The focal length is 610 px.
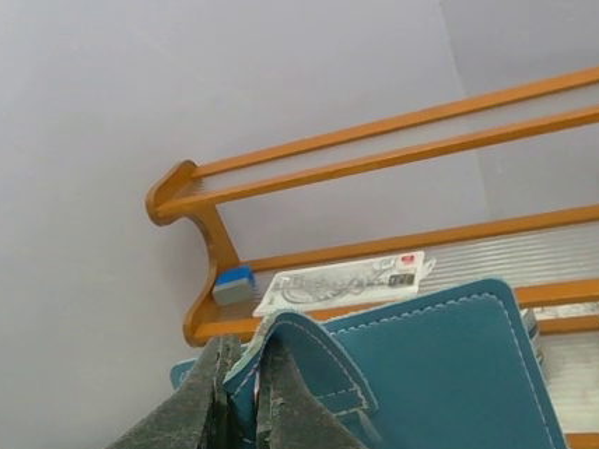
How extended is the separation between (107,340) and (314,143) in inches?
14.41

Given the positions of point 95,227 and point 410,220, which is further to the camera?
point 410,220

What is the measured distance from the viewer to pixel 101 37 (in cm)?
67.1

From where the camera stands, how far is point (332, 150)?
631mm

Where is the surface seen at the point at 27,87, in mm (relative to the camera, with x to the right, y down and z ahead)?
(-293, -147, 652)

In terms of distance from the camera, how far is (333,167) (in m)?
0.56

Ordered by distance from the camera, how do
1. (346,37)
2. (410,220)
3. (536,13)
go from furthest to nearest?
(410,220) → (346,37) → (536,13)

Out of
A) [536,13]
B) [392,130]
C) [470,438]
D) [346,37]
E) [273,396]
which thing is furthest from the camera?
[346,37]

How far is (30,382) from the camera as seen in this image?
28.71 inches

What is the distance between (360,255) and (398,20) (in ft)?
1.07

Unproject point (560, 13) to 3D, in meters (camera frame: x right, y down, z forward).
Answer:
(0.268, -0.216, 0.650)

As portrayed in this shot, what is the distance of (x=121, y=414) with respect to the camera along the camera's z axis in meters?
0.79

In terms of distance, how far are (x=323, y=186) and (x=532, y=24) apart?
301 millimetres

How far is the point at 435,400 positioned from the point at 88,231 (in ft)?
2.07

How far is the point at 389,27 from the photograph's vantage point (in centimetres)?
80.7

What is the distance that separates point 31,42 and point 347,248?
408mm

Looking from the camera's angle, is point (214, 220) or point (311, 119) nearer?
point (214, 220)

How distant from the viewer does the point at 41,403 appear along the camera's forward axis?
0.74m

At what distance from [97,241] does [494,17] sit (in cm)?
54.3

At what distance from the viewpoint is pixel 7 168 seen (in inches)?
26.05

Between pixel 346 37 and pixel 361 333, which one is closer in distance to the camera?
pixel 361 333

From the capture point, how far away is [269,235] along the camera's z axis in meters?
0.81

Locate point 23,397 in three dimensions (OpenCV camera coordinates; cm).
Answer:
(-34.6, 21.7, 73.0)
